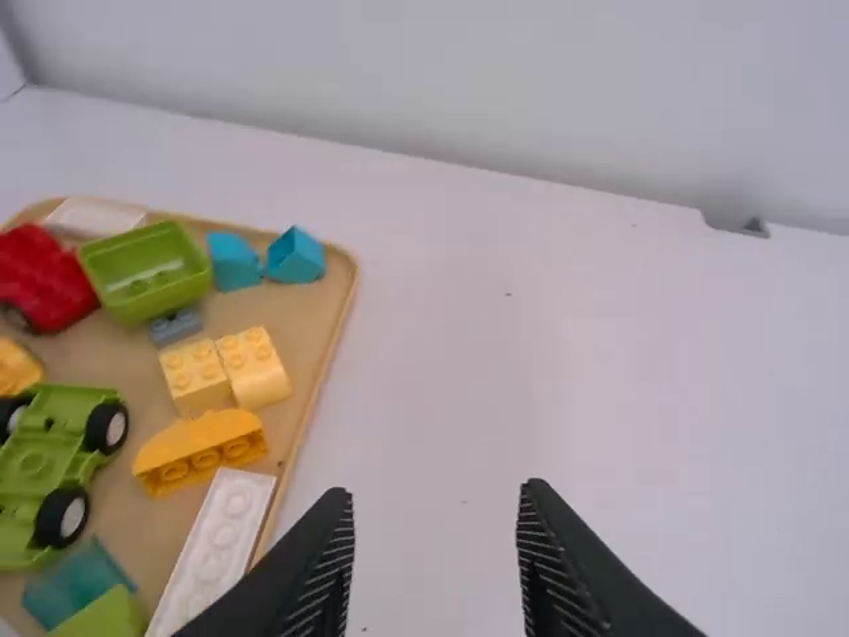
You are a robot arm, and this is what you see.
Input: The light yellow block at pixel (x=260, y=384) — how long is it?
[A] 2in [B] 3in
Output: [A]
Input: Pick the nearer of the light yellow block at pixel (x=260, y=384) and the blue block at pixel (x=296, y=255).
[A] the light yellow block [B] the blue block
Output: [A]
